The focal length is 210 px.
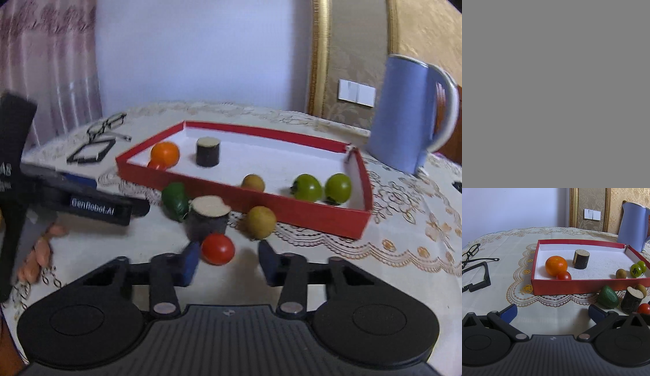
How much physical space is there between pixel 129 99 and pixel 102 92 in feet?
0.78

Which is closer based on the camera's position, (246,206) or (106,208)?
(106,208)

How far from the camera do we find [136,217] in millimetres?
211

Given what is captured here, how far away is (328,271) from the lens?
7.8 centimetres

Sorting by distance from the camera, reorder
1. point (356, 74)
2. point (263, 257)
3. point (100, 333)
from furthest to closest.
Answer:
1. point (356, 74)
2. point (263, 257)
3. point (100, 333)

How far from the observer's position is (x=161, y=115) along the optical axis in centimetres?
58.8

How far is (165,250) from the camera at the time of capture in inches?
7.00

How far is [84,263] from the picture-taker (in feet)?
0.51

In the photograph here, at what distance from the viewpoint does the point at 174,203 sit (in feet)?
0.67

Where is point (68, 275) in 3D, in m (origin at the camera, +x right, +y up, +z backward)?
(-0.141, -0.072, -0.140)

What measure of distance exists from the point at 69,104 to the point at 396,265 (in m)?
1.46

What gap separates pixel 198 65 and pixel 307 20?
0.57 m

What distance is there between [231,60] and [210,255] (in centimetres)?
96.7

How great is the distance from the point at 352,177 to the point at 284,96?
760mm

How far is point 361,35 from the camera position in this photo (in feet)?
1.91

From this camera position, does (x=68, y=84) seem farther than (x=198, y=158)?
Yes

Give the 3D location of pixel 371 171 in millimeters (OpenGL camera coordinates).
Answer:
(246, 37, -311)

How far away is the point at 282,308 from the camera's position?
0.182 ft

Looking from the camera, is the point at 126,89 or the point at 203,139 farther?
the point at 126,89

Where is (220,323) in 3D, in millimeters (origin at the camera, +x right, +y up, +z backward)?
(-2, -35, -51)

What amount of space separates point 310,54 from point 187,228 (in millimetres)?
873

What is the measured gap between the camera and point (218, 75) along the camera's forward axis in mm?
918

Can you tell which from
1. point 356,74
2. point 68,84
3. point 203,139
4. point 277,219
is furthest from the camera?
point 68,84
